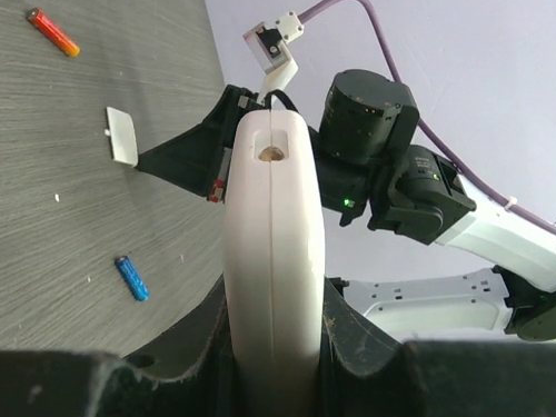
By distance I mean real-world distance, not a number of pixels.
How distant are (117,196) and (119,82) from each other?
118 mm

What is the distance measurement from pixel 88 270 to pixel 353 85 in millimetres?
237

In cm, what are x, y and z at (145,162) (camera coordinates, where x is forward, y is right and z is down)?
(40.4, -12.2, -4.2)

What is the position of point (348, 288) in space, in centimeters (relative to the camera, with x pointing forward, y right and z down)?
(53.9, 8.8, 10.0)

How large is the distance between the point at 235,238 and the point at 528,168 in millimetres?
823

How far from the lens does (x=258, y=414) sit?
85 millimetres

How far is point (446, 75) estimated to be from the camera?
0.754m

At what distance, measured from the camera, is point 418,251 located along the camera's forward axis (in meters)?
0.818

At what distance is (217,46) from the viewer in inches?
31.44

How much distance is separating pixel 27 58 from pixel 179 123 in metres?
0.245

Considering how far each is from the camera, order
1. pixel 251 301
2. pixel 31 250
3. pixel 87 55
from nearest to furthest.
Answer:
pixel 251 301, pixel 31 250, pixel 87 55

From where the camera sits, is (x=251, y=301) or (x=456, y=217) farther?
(x=456, y=217)

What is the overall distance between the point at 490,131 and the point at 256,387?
0.793m

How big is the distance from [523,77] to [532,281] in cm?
43.4

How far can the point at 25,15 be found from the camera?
1.010 ft

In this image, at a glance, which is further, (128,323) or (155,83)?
(155,83)

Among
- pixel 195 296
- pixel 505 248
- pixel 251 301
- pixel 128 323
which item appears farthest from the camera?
pixel 195 296

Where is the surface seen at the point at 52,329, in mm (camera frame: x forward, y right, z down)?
(270, -140, 76)

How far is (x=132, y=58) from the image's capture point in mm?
453

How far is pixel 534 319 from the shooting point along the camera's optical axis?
1.553 ft

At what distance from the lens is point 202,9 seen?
74.1 centimetres

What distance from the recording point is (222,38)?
0.795 meters

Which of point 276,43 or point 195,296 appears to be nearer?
point 276,43
